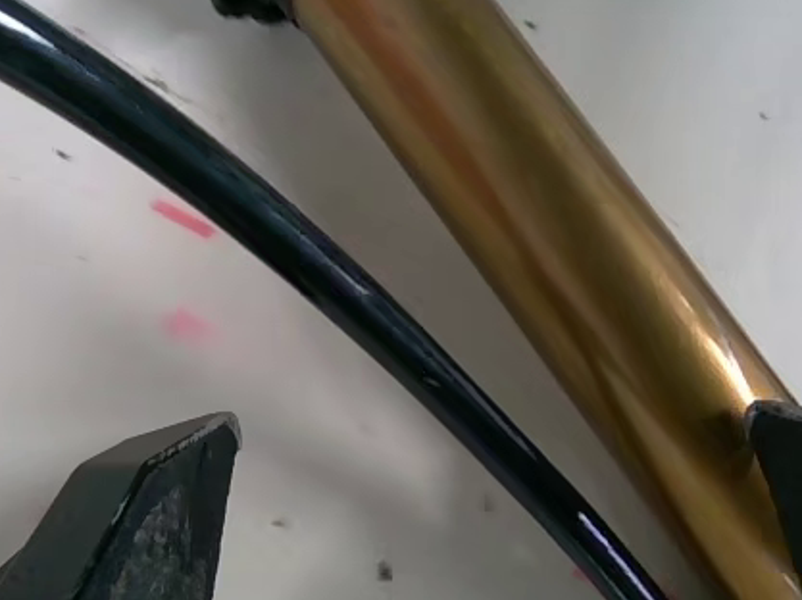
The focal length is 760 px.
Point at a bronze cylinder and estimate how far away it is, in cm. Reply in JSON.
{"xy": [604, 291], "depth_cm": 11.1}
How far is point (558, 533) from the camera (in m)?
0.10
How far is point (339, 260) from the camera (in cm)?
9.0
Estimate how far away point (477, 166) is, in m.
0.11
